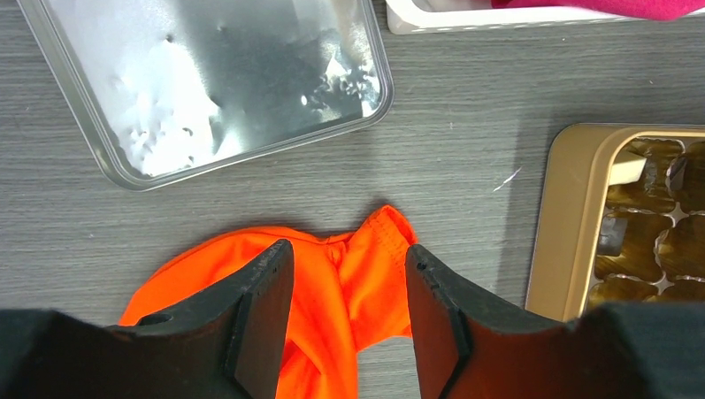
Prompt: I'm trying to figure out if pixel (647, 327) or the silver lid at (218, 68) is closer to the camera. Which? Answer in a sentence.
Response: When pixel (647, 327) and the silver lid at (218, 68) are compared by distance to the camera, the closer is pixel (647, 327).

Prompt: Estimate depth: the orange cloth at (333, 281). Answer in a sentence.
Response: The camera is separated from the orange cloth at (333, 281) by 25.1 centimeters.

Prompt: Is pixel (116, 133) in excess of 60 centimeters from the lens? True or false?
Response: false

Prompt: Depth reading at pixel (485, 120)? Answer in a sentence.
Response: Pixel (485, 120) has a depth from the camera of 25.1 centimeters.

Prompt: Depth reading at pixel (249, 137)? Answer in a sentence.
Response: Measured from the camera, pixel (249, 137) is 24.3 centimeters away.

